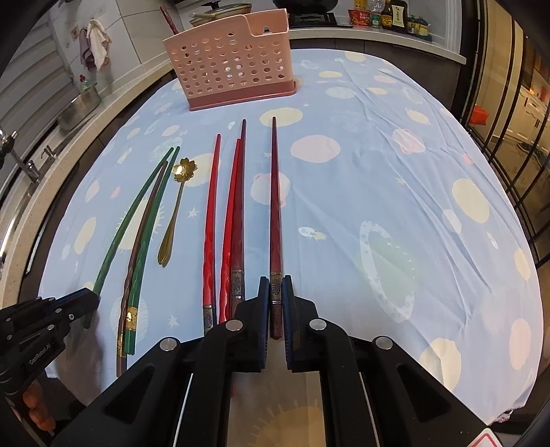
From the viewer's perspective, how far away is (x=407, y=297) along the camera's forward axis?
114 millimetres

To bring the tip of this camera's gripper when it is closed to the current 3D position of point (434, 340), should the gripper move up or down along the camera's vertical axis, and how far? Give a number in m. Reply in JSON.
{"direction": "down", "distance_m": 0.034}

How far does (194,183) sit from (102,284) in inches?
5.60

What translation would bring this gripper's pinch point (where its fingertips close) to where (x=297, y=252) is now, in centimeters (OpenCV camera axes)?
(1.3, -2.2, 1.5)

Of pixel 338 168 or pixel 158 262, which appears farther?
pixel 338 168

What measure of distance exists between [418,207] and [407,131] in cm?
11.9

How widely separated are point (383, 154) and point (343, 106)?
0.110m

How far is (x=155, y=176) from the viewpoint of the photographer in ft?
0.718

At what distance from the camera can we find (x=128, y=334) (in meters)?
0.125

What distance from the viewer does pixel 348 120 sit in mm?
218

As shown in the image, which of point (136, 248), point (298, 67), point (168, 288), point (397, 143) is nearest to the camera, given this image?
point (168, 288)

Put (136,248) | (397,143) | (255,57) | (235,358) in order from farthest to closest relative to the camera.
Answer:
(255,57), (397,143), (136,248), (235,358)

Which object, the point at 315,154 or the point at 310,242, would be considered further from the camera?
the point at 315,154

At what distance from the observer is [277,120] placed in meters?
0.237

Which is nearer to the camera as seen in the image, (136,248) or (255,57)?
(136,248)

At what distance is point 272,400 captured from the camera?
95mm

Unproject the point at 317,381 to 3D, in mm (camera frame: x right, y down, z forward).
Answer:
(24, 86, 98)

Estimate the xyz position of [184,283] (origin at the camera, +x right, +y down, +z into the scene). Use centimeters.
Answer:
(-6.8, 3.9, 14.5)

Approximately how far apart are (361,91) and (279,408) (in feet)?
1.278

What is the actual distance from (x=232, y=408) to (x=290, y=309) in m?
0.083

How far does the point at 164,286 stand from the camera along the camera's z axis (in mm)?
145

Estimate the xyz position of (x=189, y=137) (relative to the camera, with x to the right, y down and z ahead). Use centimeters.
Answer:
(-11.8, -12.6, 25.1)

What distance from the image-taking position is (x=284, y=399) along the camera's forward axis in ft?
0.312

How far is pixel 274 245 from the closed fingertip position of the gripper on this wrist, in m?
0.032

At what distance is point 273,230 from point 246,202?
1.52 inches

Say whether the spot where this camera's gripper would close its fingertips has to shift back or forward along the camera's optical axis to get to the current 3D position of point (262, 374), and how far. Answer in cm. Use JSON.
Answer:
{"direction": "back", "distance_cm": 2.4}

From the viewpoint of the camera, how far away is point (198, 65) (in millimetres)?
232
